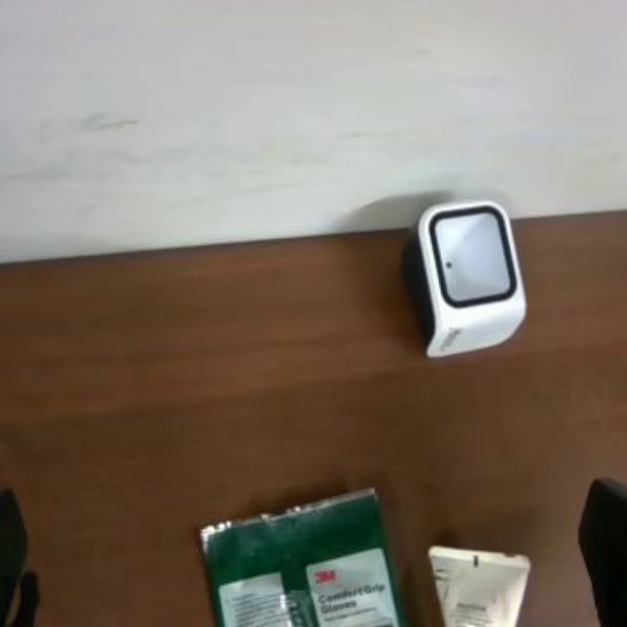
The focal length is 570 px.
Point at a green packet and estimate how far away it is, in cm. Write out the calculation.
Location: (298, 563)
Opposite edges: (211, 594), (390, 557)
Span in pixels = √((390 - 211)² + (594 - 557)²) = 183 px
Real span ≈ 14.1 cm
Distance = focal length · real span / span in pixels = 570 · 14.1 / 183 = 43.9 cm
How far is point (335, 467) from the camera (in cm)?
48.7
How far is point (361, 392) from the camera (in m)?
0.517
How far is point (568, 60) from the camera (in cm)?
40.2
